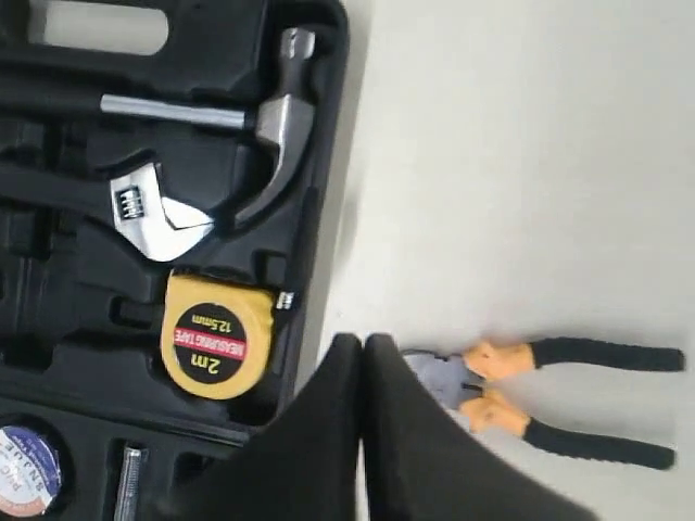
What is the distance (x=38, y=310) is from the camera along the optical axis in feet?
1.02

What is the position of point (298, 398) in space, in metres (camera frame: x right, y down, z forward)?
(-0.008, 0.026, 0.087)

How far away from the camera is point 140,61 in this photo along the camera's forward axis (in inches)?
10.53

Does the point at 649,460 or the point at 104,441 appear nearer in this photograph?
the point at 649,460

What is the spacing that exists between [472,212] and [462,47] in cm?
8.4

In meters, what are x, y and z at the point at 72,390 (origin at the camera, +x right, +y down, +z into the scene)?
(-0.143, 0.079, 0.282)

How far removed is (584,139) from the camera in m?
0.27

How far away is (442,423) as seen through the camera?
80 mm

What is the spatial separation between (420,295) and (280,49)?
0.465 feet

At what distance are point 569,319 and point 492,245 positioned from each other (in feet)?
0.17

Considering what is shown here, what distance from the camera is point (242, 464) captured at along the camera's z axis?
66 millimetres

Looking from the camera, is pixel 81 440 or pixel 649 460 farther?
pixel 81 440

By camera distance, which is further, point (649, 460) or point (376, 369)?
point (649, 460)

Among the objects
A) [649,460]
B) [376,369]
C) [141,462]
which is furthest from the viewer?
[141,462]

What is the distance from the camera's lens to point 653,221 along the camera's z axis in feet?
0.85

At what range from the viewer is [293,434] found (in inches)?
2.95

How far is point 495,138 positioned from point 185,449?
225mm

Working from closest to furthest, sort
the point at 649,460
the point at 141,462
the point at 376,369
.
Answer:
the point at 376,369, the point at 649,460, the point at 141,462

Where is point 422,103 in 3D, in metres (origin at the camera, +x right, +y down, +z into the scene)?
(0.040, -0.070, 0.278)

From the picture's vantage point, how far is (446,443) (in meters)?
0.07

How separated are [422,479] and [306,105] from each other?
8.57 inches

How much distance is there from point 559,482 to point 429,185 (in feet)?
0.54

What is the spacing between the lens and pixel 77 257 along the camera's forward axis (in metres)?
0.28
